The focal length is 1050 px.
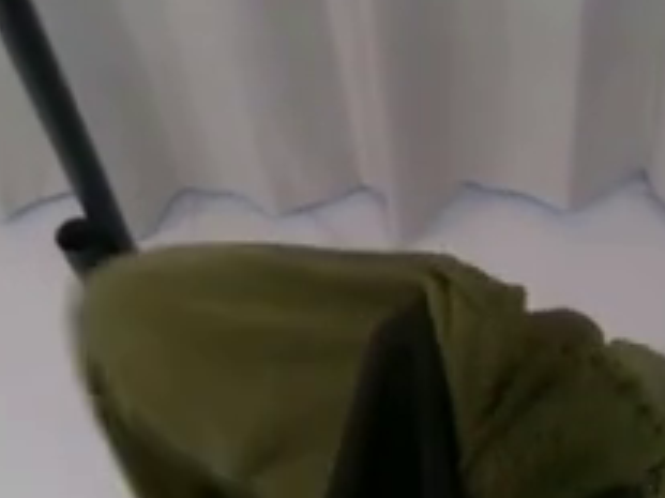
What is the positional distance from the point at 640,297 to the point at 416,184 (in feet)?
1.150

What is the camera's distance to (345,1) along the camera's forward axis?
1.273m

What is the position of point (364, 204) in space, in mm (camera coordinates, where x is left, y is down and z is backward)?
(-50, -63, -1570)

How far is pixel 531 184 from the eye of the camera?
1.512 m

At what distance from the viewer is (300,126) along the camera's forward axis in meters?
1.432

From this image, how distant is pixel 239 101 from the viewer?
1.387 m

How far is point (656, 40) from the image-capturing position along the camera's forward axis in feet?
4.340

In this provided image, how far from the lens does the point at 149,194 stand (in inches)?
60.21

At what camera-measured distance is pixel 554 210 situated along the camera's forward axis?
1.545 meters

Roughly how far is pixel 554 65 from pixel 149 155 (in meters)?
0.564

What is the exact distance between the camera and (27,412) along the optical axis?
1.423 metres

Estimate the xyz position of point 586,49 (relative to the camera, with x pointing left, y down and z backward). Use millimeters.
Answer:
(-308, -238, -1280)

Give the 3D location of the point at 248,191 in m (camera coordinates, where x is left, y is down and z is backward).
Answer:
(0.120, -0.081, -1.549)

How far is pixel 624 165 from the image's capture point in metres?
1.493
